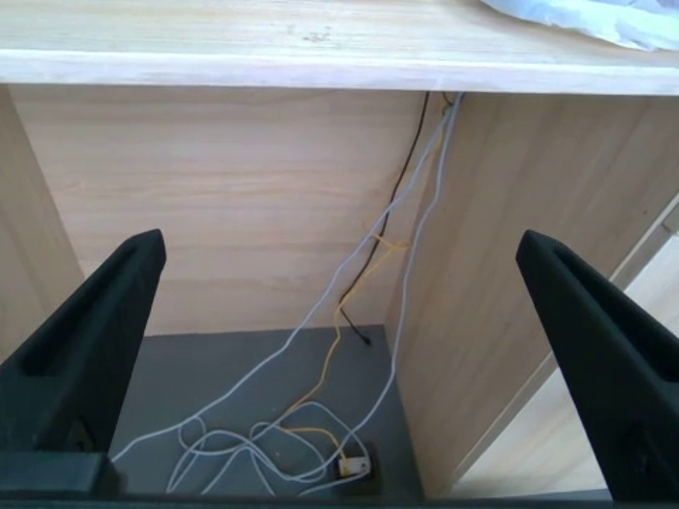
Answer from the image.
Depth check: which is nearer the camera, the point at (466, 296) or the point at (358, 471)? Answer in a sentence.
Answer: The point at (466, 296) is the nearer one.
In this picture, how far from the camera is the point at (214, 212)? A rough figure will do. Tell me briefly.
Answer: Approximately 91 cm.
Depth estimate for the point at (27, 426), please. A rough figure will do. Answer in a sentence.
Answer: It's about 7 cm away.
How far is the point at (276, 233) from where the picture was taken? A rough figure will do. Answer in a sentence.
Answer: It's about 98 cm away.
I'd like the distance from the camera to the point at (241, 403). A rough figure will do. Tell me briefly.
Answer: Roughly 108 cm from the viewpoint.
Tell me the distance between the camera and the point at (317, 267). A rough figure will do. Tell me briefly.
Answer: Roughly 108 cm.
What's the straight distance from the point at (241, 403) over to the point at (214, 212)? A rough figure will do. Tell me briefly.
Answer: Somewhere around 47 cm.
